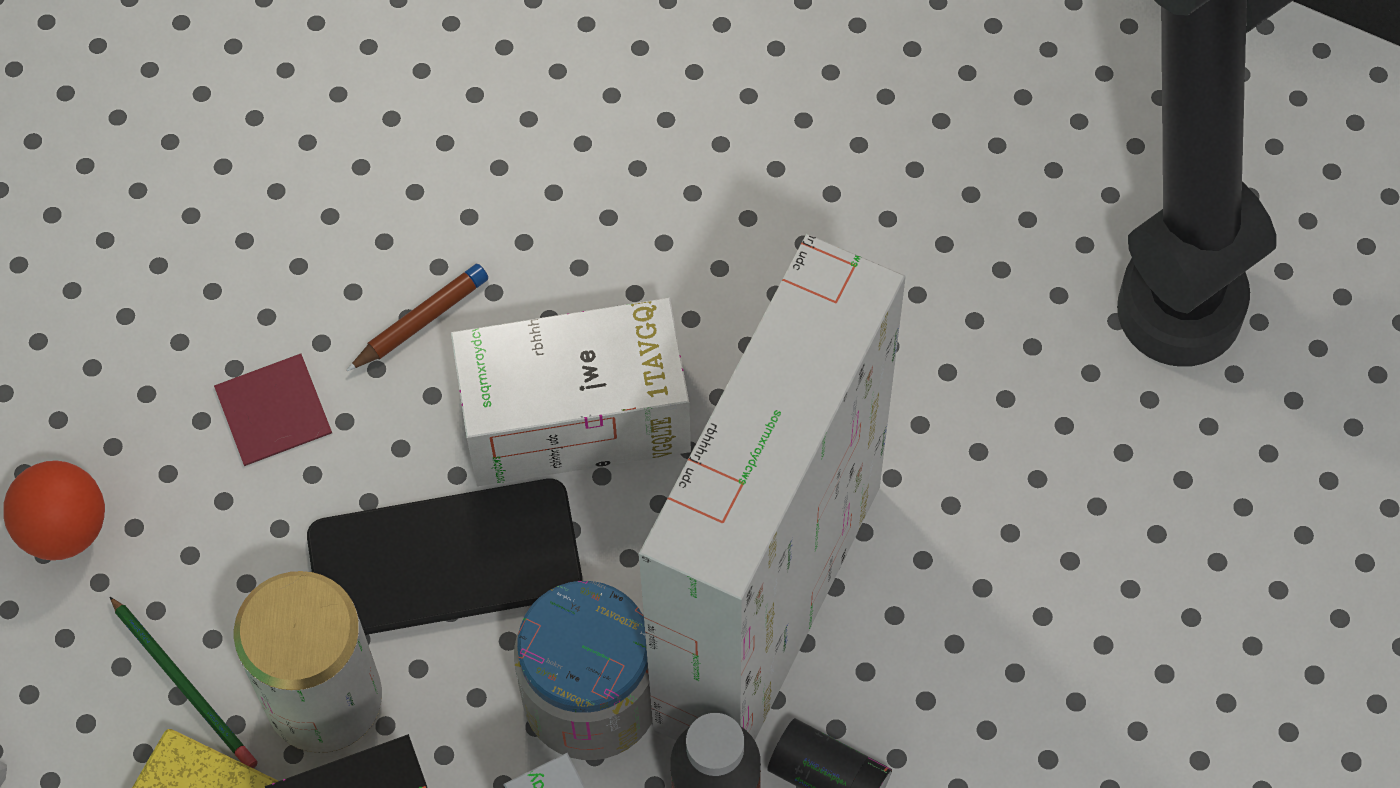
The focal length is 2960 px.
### In this image, is the phone seen at (449, 554) over 0.7 meters away from the camera? Yes or no?
yes

### What's the distance to the point at (1075, 217) from the camera position? Give it in metres. Answer in a sentence.
From the viewpoint of this photo, the point at (1075, 217) is 1.8 meters away.

### Compute the norm of the vector from the phone seen at (449, 554) to the box seen at (771, 493). Give it in metres. Answer in a sentence.
A straight line from the phone seen at (449, 554) to the box seen at (771, 493) would be 0.3 meters long.

